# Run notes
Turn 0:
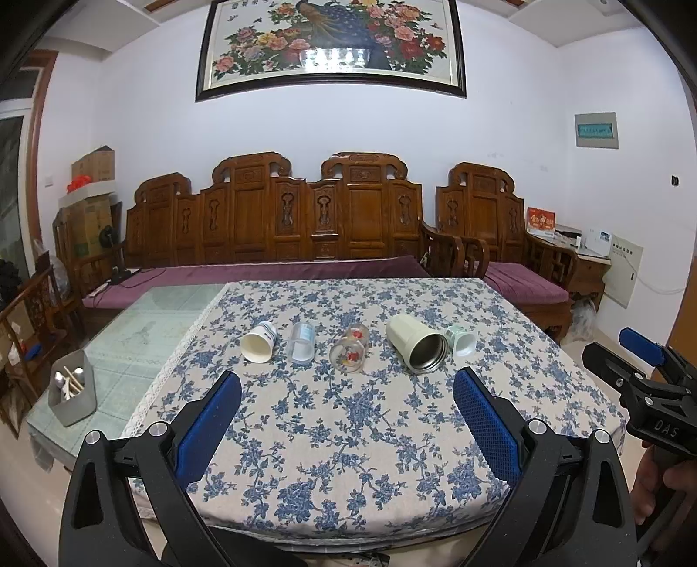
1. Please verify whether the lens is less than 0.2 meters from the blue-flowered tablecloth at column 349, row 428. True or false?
False
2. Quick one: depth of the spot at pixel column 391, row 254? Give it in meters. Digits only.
1.59
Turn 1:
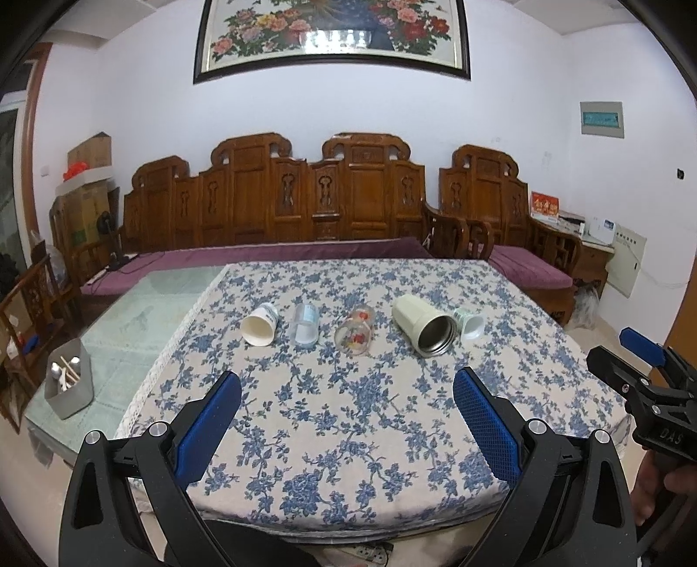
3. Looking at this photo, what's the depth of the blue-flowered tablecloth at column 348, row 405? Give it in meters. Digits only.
0.39
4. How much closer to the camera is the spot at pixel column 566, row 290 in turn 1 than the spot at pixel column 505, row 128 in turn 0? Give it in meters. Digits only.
0.29
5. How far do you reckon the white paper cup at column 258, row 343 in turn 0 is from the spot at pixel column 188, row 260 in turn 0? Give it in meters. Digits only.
1.39
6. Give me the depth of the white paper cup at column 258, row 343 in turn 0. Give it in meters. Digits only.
0.52
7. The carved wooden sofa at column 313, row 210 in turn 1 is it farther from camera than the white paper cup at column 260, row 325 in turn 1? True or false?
True
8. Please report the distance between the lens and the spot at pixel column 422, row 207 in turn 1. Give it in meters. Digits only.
1.50
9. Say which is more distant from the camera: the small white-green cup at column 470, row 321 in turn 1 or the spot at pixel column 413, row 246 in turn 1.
spot at pixel column 413, row 246 in turn 1
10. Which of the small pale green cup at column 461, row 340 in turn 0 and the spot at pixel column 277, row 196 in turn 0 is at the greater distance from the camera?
spot at pixel column 277, row 196 in turn 0
